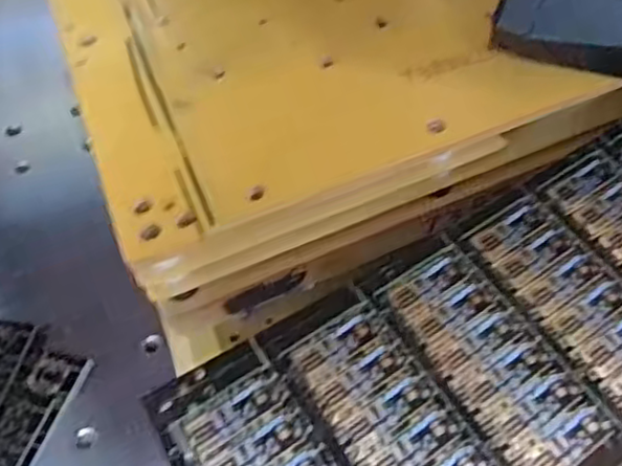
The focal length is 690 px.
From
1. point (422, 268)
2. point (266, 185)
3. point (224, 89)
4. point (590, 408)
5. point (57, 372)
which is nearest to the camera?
point (590, 408)

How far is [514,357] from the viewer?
0.174 meters

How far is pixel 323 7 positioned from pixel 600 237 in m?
0.135

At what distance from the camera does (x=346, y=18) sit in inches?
10.01

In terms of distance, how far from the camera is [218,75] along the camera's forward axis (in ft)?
0.798

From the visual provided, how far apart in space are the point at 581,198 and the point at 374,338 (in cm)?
7.7

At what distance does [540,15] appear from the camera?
198 mm

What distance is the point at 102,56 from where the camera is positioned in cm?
25.5

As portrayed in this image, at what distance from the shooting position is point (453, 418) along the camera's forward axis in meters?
0.168

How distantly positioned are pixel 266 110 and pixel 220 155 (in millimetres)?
23

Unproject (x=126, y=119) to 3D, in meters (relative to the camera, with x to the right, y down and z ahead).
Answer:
(-0.057, -0.037, 0.236)

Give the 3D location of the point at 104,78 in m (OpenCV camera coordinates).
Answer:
(-0.067, -0.053, 0.249)

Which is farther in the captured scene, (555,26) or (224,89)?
(224,89)

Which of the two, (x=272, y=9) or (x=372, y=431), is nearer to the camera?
(x=372, y=431)

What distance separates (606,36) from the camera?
0.193m

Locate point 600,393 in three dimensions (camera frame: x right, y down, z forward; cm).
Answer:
(7.3, 4.1, 16.6)

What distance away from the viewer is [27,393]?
0.930 feet

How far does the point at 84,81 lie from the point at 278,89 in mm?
65

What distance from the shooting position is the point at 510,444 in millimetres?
163

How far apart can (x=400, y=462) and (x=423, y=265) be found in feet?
0.180

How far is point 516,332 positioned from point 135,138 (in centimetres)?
13.3

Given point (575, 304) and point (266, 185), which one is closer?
point (575, 304)

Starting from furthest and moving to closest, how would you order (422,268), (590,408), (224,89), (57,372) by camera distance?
(57,372), (224,89), (422,268), (590,408)
